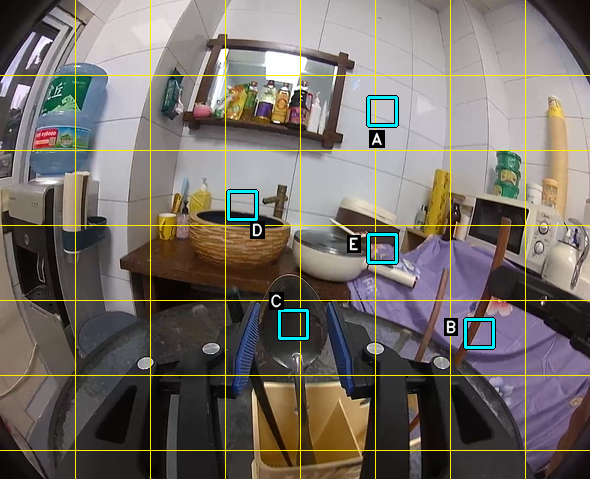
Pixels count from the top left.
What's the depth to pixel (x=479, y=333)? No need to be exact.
The depth is 50 cm.
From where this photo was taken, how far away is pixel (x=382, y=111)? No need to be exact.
Its depth is about 101 cm.
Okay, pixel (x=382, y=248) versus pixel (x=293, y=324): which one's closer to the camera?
The closer one is pixel (x=293, y=324).
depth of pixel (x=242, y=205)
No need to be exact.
I'd say 107 cm.
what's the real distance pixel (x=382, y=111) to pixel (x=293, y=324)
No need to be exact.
The distance is about 129 cm.
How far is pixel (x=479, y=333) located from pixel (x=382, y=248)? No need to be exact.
The distance is about 51 cm.
